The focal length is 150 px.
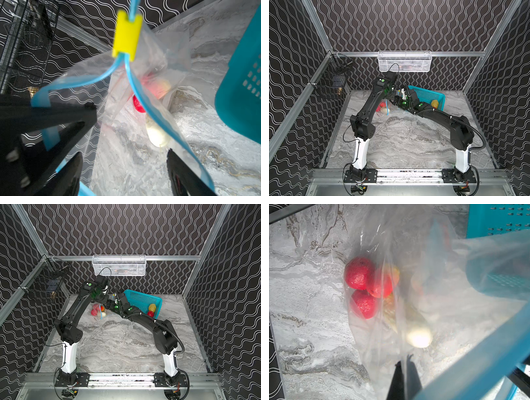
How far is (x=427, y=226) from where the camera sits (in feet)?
0.965

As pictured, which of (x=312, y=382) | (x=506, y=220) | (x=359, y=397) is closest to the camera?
(x=506, y=220)

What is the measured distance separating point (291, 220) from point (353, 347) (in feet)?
1.062

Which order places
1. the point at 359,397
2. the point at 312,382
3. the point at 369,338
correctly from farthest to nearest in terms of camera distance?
the point at 312,382 → the point at 359,397 → the point at 369,338

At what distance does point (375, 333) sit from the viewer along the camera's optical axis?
1.118 ft

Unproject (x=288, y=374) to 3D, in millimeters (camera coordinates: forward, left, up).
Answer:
(418, 276, -167)

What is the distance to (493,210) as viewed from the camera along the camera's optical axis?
26.1cm

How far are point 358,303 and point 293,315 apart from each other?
7.85 inches

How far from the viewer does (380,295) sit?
0.311 meters

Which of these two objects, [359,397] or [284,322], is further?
[284,322]

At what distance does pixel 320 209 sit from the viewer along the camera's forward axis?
347mm

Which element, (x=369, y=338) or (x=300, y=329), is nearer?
(x=369, y=338)

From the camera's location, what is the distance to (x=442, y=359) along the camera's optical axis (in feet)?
1.021

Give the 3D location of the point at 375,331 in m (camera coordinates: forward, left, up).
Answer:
(0.340, 0.052, -0.057)

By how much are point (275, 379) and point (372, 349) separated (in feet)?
1.088

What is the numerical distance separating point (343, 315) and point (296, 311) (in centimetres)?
12.9

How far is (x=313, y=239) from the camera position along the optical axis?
36.0 cm

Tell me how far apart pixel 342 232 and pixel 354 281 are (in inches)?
5.15

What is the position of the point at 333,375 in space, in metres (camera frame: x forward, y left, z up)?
(0.387, 0.153, -0.159)

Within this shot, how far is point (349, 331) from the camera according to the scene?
1.194 ft

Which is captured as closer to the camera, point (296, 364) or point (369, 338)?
point (369, 338)

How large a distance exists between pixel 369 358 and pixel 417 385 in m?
0.300

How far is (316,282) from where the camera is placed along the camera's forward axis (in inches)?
14.58
